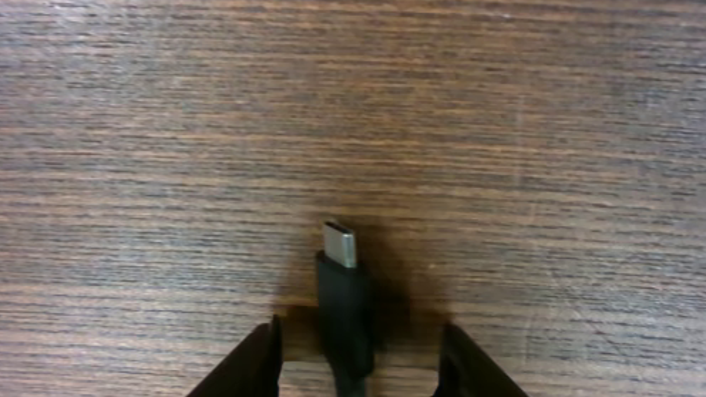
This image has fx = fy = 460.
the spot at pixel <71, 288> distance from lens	9.8 centimeters
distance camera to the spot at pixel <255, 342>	8.3 centimeters
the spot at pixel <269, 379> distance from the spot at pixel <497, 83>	6.7 centimeters
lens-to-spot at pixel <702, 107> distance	7.6 centimeters
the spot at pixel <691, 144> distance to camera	7.9 centimeters
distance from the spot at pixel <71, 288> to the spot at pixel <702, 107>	12.5 centimeters
